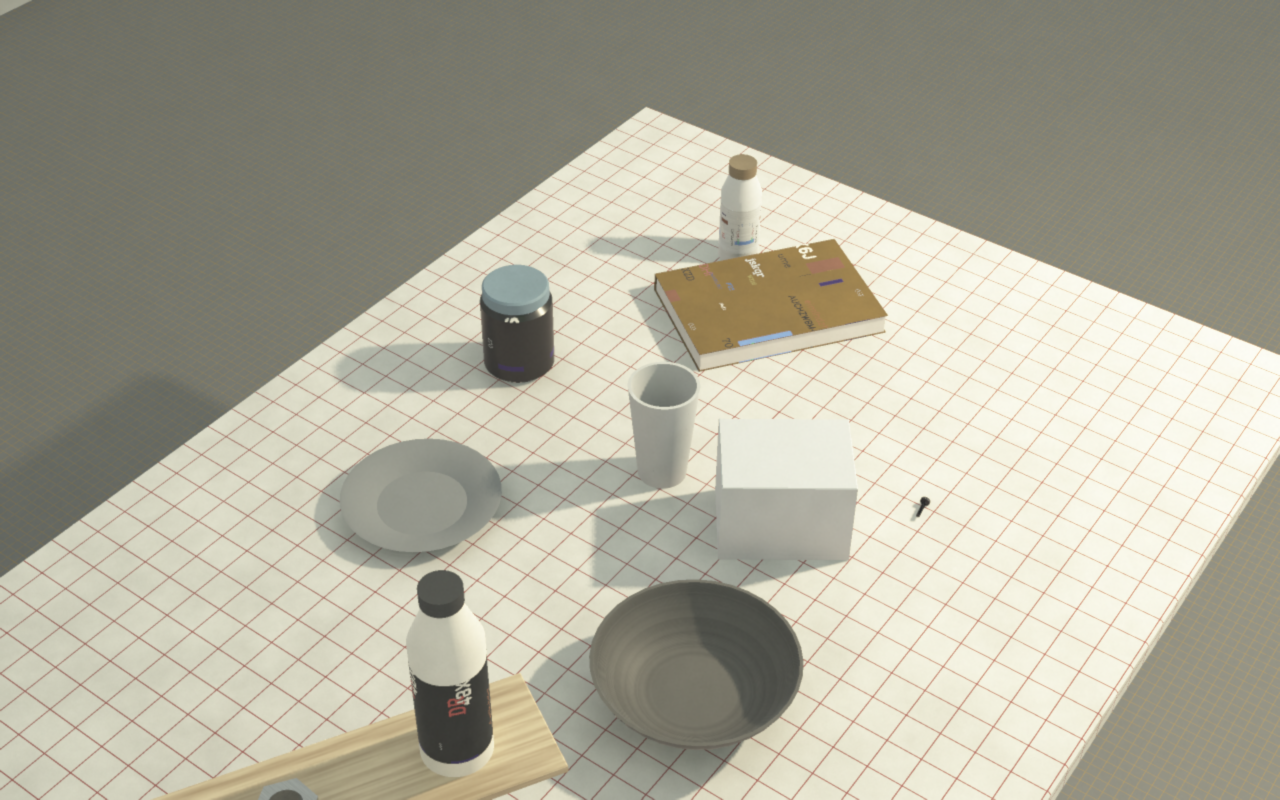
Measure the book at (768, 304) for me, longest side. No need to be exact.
0.2 m
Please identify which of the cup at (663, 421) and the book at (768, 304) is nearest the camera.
the cup
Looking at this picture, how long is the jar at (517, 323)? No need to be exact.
0.1 m
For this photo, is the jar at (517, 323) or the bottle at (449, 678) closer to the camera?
the bottle
